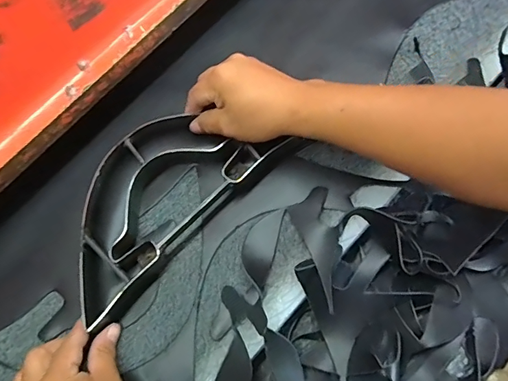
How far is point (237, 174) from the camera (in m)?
0.406
